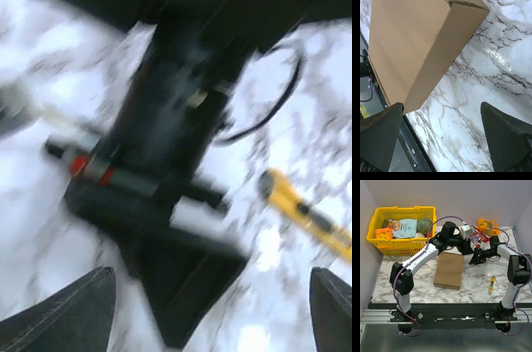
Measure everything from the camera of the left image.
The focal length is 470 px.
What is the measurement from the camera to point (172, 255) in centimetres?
24.8

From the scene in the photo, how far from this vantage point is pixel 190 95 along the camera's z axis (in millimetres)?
253

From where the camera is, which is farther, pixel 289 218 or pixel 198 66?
pixel 289 218

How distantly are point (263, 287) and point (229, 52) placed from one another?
240mm

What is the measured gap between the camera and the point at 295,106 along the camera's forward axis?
50.6cm

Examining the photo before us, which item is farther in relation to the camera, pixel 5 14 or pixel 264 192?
pixel 5 14

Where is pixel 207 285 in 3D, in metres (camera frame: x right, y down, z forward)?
(0.018, 0.062, 0.261)

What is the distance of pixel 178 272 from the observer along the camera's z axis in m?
0.254

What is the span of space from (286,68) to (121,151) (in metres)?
0.338

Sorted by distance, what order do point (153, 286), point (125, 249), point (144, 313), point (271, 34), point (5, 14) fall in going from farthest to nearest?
point (5, 14), point (144, 313), point (153, 286), point (125, 249), point (271, 34)

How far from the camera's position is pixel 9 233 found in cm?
39.4

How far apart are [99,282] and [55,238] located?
27.8cm

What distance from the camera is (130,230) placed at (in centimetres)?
22.9

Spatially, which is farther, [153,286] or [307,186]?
[307,186]

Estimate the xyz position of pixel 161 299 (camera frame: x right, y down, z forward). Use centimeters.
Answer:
(-0.8, 6.9, 25.7)

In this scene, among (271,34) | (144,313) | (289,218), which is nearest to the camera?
(271,34)

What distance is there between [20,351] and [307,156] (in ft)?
1.419

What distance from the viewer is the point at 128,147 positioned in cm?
25.8

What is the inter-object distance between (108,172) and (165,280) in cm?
6.6

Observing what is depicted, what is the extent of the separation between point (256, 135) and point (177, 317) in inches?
10.31

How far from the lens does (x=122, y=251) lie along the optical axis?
0.759 feet

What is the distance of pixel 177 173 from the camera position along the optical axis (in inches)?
10.24

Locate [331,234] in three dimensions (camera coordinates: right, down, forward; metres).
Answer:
(0.152, 0.056, 0.437)
